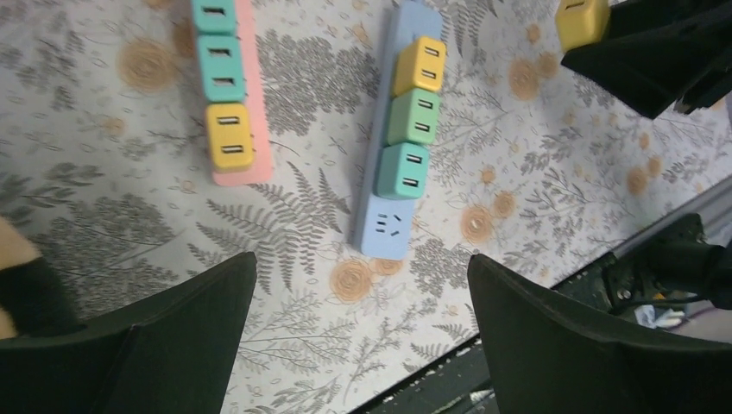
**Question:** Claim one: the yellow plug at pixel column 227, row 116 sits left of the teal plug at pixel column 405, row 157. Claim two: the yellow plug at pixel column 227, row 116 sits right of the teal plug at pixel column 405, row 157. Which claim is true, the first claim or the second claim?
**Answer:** the first claim

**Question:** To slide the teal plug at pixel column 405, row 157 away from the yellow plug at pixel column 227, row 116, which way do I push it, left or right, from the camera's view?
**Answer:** right

